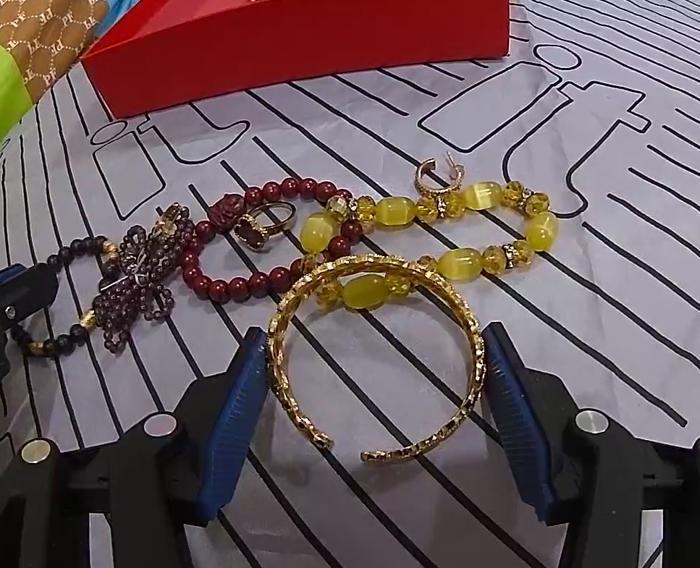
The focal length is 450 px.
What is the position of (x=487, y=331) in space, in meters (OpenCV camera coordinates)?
(0.036, 0.013, 0.115)

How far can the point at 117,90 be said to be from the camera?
8.81 inches

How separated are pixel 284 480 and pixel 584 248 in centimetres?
11.8

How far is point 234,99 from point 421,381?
7.11 inches

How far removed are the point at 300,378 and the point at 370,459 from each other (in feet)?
0.109

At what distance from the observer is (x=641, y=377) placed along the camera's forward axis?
0.108 meters

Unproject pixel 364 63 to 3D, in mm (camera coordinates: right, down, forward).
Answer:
(6, -111, 208)

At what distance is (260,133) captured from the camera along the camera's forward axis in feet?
0.660

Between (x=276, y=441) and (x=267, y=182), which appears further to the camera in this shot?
(x=267, y=182)

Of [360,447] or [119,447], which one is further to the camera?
[360,447]

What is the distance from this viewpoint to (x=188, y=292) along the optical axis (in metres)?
0.161

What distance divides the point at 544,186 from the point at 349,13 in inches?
4.75

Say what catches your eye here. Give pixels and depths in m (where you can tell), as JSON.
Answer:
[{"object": "dark red bead bracelet", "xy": [259, 247]}, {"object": "purple bead strand", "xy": [138, 289]}, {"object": "red box", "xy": [302, 58], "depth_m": 0.207}, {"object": "yellow bead bracelet", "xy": [444, 224]}, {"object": "gold cuff bangle", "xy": [374, 362]}]

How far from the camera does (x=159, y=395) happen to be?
0.140m

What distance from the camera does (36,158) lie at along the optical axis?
0.250 meters

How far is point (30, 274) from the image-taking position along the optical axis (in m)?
0.159

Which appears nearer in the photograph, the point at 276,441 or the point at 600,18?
the point at 276,441

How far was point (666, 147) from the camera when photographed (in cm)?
14.7
